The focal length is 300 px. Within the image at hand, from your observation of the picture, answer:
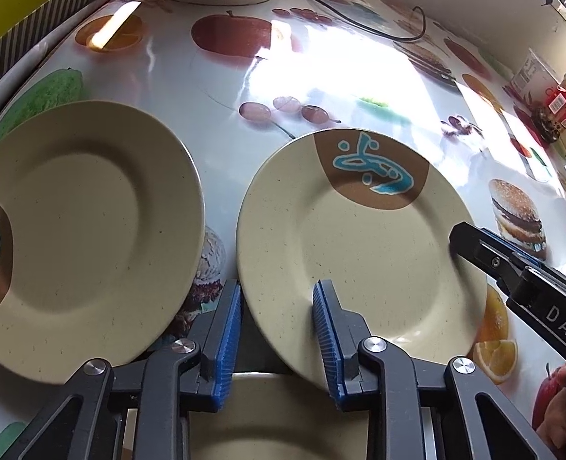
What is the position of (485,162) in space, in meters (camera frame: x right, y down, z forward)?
(0.191, -0.060, 0.229)

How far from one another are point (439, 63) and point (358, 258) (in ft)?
1.043

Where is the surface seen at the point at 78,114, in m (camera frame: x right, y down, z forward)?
(-0.116, -0.064, 0.131)

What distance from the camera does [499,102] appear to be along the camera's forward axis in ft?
1.025

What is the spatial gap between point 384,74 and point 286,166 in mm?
175

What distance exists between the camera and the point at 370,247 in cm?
15.1

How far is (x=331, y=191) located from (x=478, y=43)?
0.572 m

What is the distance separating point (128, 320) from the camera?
0.343ft

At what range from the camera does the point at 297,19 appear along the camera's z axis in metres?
0.253

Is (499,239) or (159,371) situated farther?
(499,239)

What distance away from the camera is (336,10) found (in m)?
0.278

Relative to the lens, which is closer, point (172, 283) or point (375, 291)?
point (172, 283)

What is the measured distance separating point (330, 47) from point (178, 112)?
0.540 ft

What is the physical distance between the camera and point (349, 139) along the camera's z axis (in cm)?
16.4

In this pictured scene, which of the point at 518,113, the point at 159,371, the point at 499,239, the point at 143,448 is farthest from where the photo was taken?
the point at 518,113

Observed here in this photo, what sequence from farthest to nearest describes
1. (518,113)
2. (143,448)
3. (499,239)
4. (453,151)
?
(518,113) > (453,151) > (499,239) > (143,448)

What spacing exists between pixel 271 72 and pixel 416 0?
42.2 cm

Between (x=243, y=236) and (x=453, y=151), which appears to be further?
(x=453, y=151)

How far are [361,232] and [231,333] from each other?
90mm

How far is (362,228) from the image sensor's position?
15.4 cm

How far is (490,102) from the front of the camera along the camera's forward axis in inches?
11.74

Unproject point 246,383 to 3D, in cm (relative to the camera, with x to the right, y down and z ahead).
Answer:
(-1.4, 6.1, 10.7)

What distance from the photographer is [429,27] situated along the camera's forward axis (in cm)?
36.4
